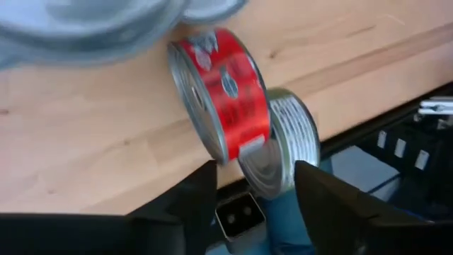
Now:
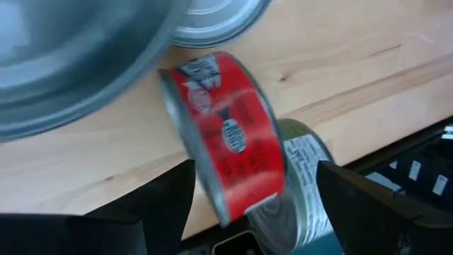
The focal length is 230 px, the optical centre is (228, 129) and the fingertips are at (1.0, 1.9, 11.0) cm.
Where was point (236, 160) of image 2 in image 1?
[232, 104]
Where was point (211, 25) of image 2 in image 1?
[211, 6]
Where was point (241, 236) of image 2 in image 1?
[241, 197]
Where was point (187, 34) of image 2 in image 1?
[192, 13]
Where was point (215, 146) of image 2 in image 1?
[216, 94]
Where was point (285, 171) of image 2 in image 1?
[270, 119]
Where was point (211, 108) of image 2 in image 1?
[212, 67]
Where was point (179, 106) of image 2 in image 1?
[187, 69]
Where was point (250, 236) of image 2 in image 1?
[249, 196]
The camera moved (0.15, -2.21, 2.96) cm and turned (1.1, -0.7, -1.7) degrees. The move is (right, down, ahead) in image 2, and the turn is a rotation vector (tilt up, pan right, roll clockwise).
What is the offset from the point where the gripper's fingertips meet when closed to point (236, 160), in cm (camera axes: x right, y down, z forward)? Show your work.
In image 1: (232, 104)
Lens distortion: small
With the camera's turn undone = (232, 104) rotated by (-1.1, 0.7, 1.7) degrees = (235, 109)
Shift in y = 109 - 160 = -51 px
Pixels from centre = 109 - 129 = -20 px
Depth = (focal length * move down - pixels from centre * move ahead) / shift = (230 * (-2.21) - (-20) * 2.96) / (-51) = (-508.3 - (-59.2)) / (-51) = -449.1 / (-51) = 8.8 cm
Right of the camera = (x - centre x) * depth / focal length = (236 - 228) * 8.8 / 230 = 0.3 cm
Down from the camera = (y - centre y) * depth / focal length = (160 - 129) * 8.8 / 230 = 1.2 cm
Offset = (right, down, depth) - fingertips = (0.3, 1.2, 8.8) - (1.0, 1.9, 11.0) = (-0.7, -0.7, -2.2) cm
Would closing now pinch that exact spot? maybe
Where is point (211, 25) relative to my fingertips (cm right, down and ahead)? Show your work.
In image 1: (211, 6)
Lens distortion: small
With the camera's turn undone = (211, 6) rotated by (-1.1, 0.7, 1.7) degrees = (218, 11)
Shift in y = 11 - 25 = -14 px
Pixels from centre = 11 - 129 = -118 px
Depth = (focal length * move down - pixels from centre * move ahead) / shift = (230 * (-2.21) - (-118) * 2.96) / (-14) = (-508.3 - (-349.28)) / (-14) = -159.02 / (-14) = 11.4 cm
Right of the camera = (x - centre x) * depth / focal length = (211 - 228) * 11.4 / 230 = -0.8 cm
Down from the camera = (y - centre y) * depth / focal length = (25 - 129) * 11.4 / 230 = -5.2 cm
Offset = (right, down, depth) - fingertips = (-0.8, -5.2, 11.4) - (1.0, 1.9, 11.0) = (-1.8, -7.1, 0.4) cm
Would closing now pinch that exact spot? no
